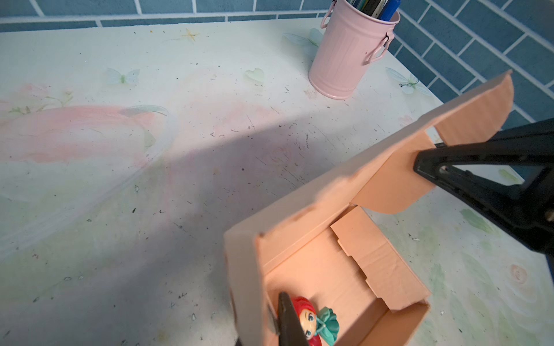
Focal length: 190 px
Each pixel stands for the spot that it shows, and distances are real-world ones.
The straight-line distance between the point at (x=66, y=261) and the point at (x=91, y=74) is 0.238 m.
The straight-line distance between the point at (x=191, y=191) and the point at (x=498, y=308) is 0.406 m.
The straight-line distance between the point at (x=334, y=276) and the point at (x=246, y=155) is 0.174 m.
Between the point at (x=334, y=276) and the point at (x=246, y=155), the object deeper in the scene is the point at (x=246, y=155).
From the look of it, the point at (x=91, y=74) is 0.268 m from the camera.
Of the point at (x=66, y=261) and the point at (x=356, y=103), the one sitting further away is the point at (x=356, y=103).
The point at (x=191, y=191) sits 0.225 m from the camera.
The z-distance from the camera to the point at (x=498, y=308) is 0.245 m.
